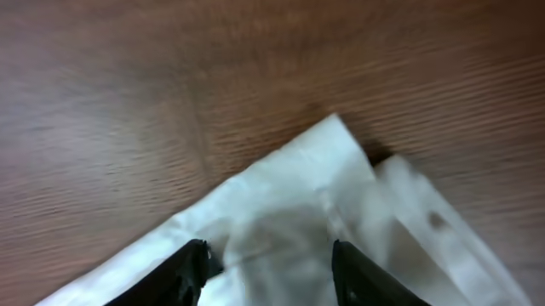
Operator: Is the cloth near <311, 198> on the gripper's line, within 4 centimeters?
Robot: yes
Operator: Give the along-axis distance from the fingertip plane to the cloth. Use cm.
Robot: 2.1 centimeters.
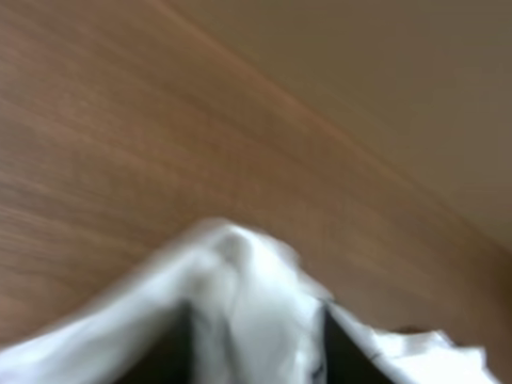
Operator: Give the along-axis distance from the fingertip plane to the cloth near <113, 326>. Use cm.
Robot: 8.2 centimeters.
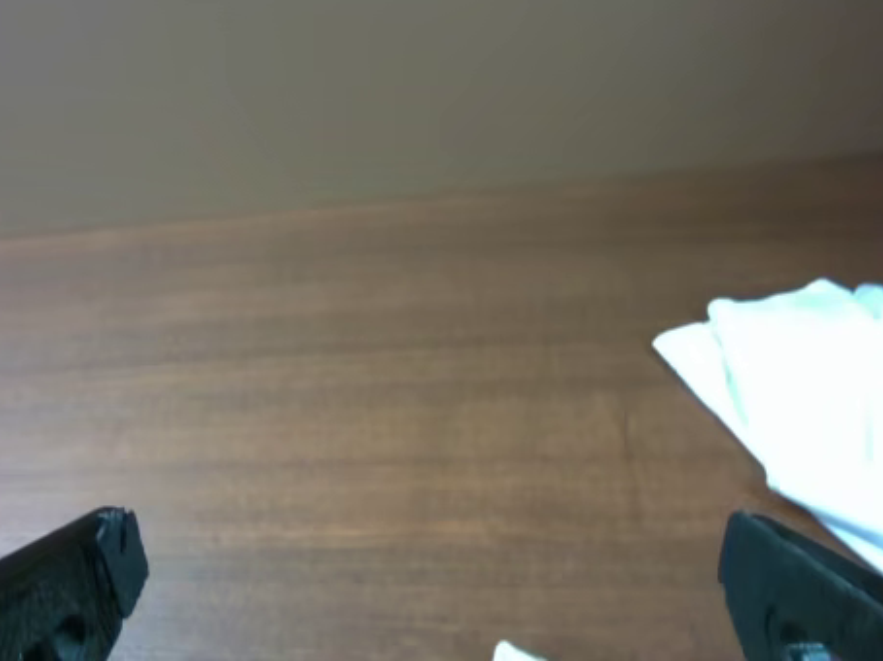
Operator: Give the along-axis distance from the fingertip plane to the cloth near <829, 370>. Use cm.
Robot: 24.3 centimeters.
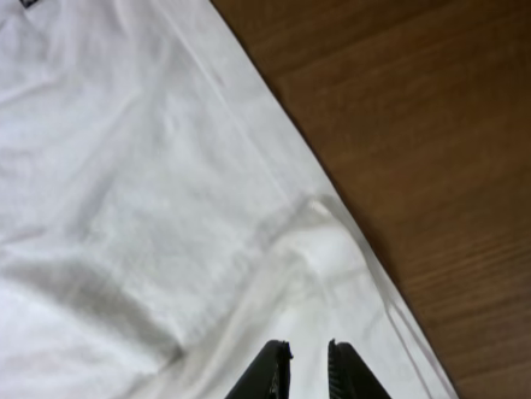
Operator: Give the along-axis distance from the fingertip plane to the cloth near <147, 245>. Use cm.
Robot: 11.5 centimeters.
